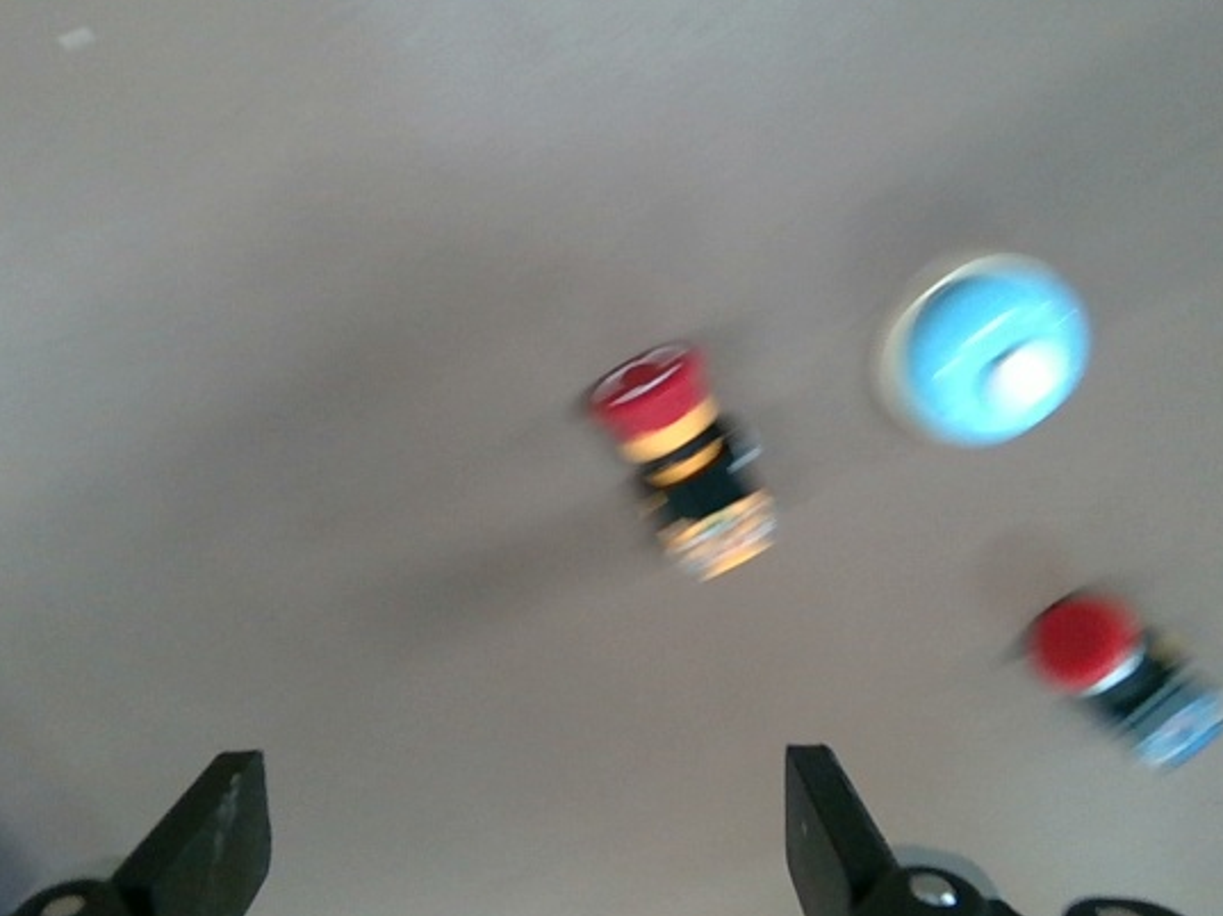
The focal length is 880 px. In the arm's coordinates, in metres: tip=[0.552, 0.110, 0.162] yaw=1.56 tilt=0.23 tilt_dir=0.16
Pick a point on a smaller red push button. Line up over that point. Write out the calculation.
Smaller red push button: at (1123, 668)
Going straight down, the gripper lands at: (530, 453)
Offset right in the picture ≈ 0.225 m
Offset up in the picture ≈ -0.084 m
Picture right, in the arm's axes = (cos(yaw), sin(yaw)) = (cos(1.56), sin(1.56)) = (0.011, 1.000)
Picture up, in the arm's axes = (-sin(yaw), cos(yaw)) = (-1.000, 0.011)
Move = offset right × picture right + offset up × picture up = 0.225 × (0.011, 1.000) + (-0.084) × (-1.000, 0.011) = (0.086, 0.224) m
Goal = tip + move = (0.552, 0.110) + (0.086, 0.224) = (0.638, 0.334) m
Distance to move = √(0.086² + 0.224²) = 0.240 m
Lined up before the move (within 0.02 m)? 0.240 ≥ 0.02, so no
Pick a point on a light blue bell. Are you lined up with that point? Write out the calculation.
Light blue bell: at (985, 354)
Going straight down, the gripper lands at: (530, 453)
Offset right in the picture ≈ 0.149 m
Offset up in the picture ≈ 0.043 m
Picture right, in the arm's axes = (cos(yaw), sin(yaw)) = (cos(1.56), sin(1.56)) = (0.011, 1.000)
Picture up, in the arm's axes = (-sin(yaw), cos(yaw)) = (-1.000, 0.011)
Move = offset right × picture right + offset up × picture up = 0.149 × (0.011, 1.000) + 0.043 × (-1.000, 0.011) = (-0.041, 0.149) m
Goal = tip + move = (0.552, 0.110) + (-0.041, 0.149) = (0.511, 0.259) m
Distance to move = √((-0.041)² + 0.149²) = 0.155 m
Lined up (within 0.02 m)? 0.155 ≥ 0.02, so no
